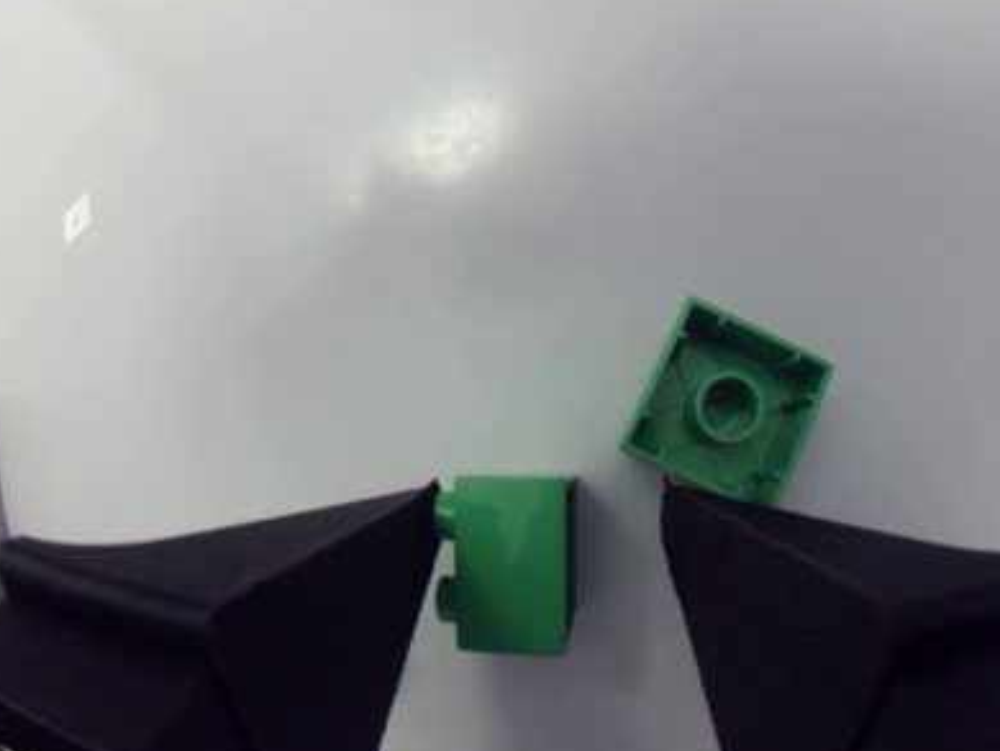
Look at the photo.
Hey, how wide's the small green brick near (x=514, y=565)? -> approximately 22 millimeters
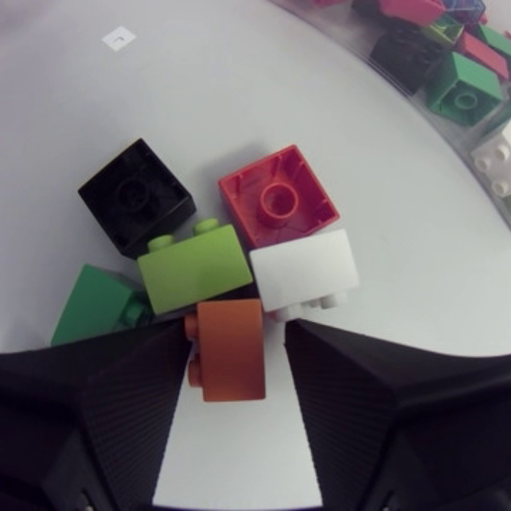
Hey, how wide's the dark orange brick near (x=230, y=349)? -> approximately 25 millimeters
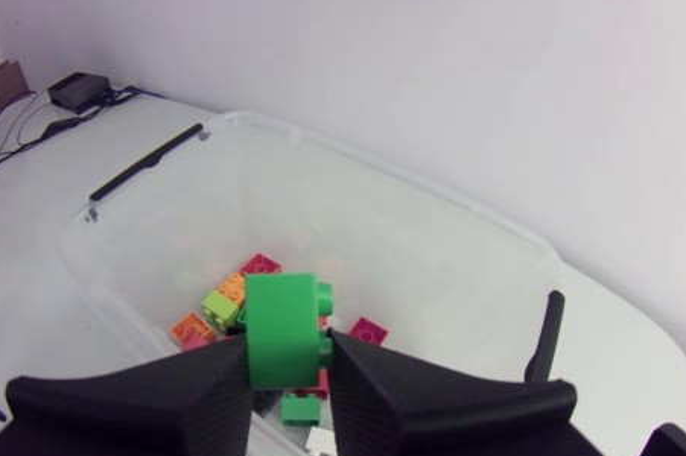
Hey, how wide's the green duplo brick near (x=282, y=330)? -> approximately 21 millimeters
